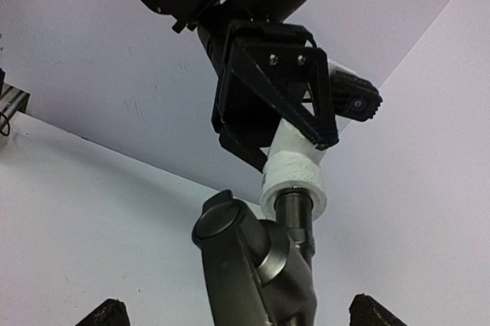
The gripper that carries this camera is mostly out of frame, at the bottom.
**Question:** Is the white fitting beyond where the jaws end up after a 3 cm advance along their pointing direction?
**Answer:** Yes

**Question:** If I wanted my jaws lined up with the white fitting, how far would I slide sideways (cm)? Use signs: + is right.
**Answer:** 2.8

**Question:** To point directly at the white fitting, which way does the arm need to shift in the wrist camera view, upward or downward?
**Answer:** up

